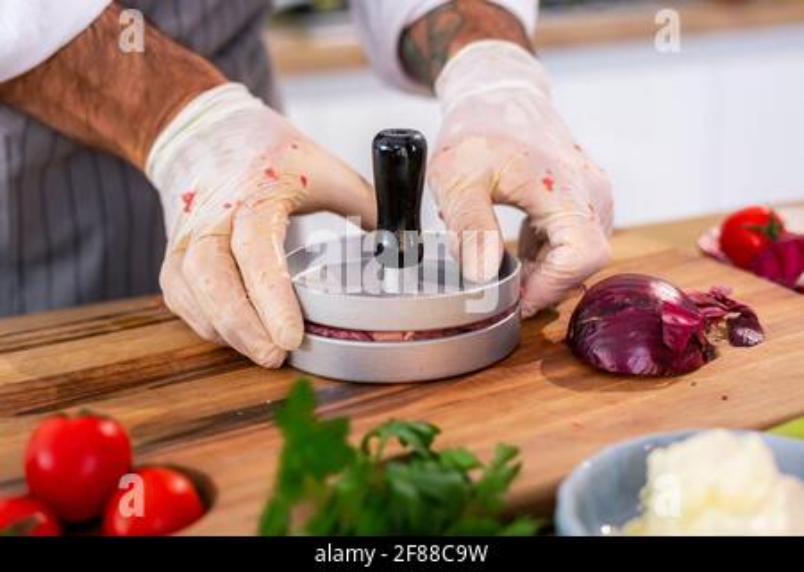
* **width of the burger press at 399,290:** 0.122 metres
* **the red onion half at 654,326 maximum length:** 0.095 metres
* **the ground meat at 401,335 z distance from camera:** 0.902 metres
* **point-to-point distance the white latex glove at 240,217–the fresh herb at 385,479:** 0.233 metres
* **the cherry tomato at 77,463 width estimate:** 0.043 metres
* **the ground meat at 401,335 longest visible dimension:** 0.103 metres
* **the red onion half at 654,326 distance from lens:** 0.903 metres
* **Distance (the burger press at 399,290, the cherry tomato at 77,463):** 0.195 metres
